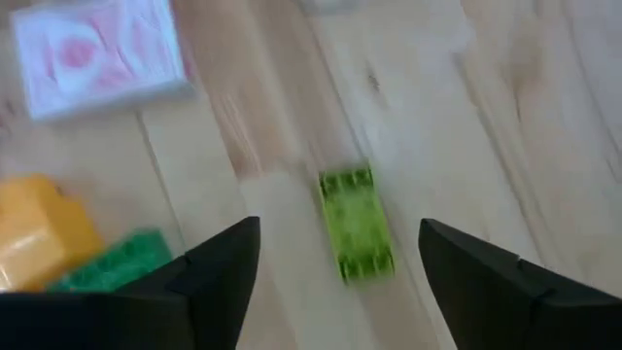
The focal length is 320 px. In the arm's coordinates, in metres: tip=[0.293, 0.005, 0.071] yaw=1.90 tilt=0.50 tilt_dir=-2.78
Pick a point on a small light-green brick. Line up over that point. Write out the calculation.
Small light-green brick: pixel (357, 226)
Where the gripper would land: (332, 225)
Error right in the image ≈ 0.015 m
Error up in the image ≈ -0.001 m
Image right, in the arm's axes = (cos(yaw), sin(yaw)) = (cos(1.90), sin(1.90)) = (-0.323, 0.946)
Image up, in the arm's axes = (-sin(yaw), cos(yaw)) = (-0.946, -0.323)
Move = error right × image right + error up × image up = 0.015 × (-0.323, 0.946) + (-0.001) × (-0.946, -0.323) = (-0.004, 0.015) m
Target = tip + move = (0.293, 0.005) + (-0.004, 0.015) = (0.289, 0.020) m
Distance to move = √((-0.004)² + 0.015²) = 0.016 m
Lined up before moving (within 0.02 m)? 0.016 < 0.02, so yes
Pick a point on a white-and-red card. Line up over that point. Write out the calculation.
White-and-red card: pixel (98, 52)
Where the gripper would land: (332, 225)
Error right in the image ≈ -0.138 m
Error up in the image ≈ 0.101 m
Image right, in the arm's axes = (cos(yaw), sin(yaw)) = (cos(1.90), sin(1.90)) = (-0.323, 0.946)
Image up, in the arm's axes = (-sin(yaw), cos(yaw)) = (-0.946, -0.323)
Move = error right × image right + error up × image up = -0.138 × (-0.323, 0.946) + 0.101 × (-0.946, -0.323) = (-0.051, -0.163) m
Target = tip + move = (0.293, 0.005) + (-0.051, -0.163) = (0.242, -0.158) m
Distance to move = √((-0.051)² + (-0.163)²) = 0.171 m
Lined up before moving (within 0.02 m)? 0.171 ≥ 0.02, so no
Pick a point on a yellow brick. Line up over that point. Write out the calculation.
Yellow brick: pixel (39, 228)
Where the gripper would land: (332, 225)
Error right in the image ≈ -0.154 m
Error up in the image ≈ -0.002 m
Image right, in the arm's axes = (cos(yaw), sin(yaw)) = (cos(1.90), sin(1.90)) = (-0.323, 0.946)
Image up, in the arm's axes = (-sin(yaw), cos(yaw)) = (-0.946, -0.323)
Move = error right × image right + error up × image up = -0.154 × (-0.323, 0.946) + (-0.002) × (-0.946, -0.323) = (0.052, -0.145) m
Target = tip + move = (0.293, 0.005) + (0.052, -0.145) = (0.345, -0.140) m
Distance to move = √(0.052² + (-0.145)²) = 0.154 m
Lined up before moving (within 0.02 m)? 0.154 ≥ 0.02, so no
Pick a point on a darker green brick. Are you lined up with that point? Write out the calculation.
Darker green brick: pixel (112, 262)
Where the gripper would land: (332, 225)
Error right in the image ≈ -0.121 m
Error up in the image ≈ -0.021 m
Image right, in the arm's axes = (cos(yaw), sin(yaw)) = (cos(1.90), sin(1.90)) = (-0.323, 0.946)
Image up, in the arm's axes = (-sin(yaw), cos(yaw)) = (-0.946, -0.323)
Move = error right × image right + error up × image up = -0.121 × (-0.323, 0.946) + (-0.021) × (-0.946, -0.323) = (0.059, -0.108) m
Target = tip + move = (0.293, 0.005) + (0.059, -0.108) = (0.352, -0.103) m
Distance to move = √(0.059² + (-0.108)²) = 0.123 m
Lined up (within 0.02 m)? 0.123 ≥ 0.02, so no
